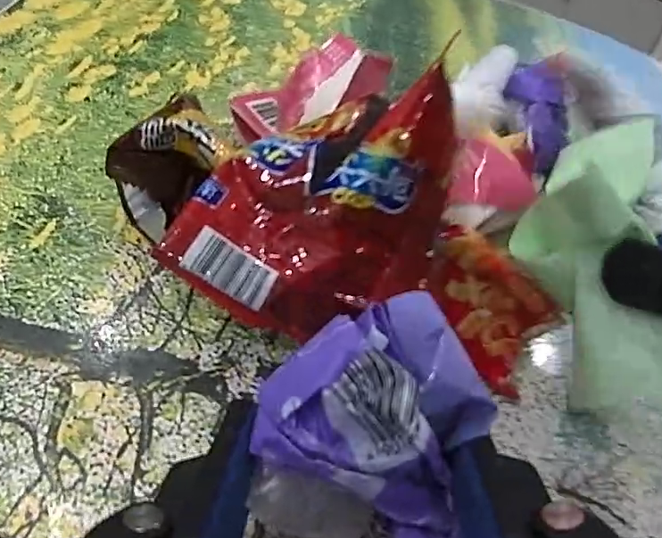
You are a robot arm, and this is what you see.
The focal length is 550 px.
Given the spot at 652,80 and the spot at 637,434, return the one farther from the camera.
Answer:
the spot at 652,80
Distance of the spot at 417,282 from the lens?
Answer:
approx. 144 mm
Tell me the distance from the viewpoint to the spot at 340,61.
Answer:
approx. 219 mm
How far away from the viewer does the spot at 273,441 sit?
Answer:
approx. 103 mm
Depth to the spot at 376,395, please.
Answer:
approx. 103 mm
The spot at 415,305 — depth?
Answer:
approx. 112 mm
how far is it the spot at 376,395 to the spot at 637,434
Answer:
approx. 119 mm
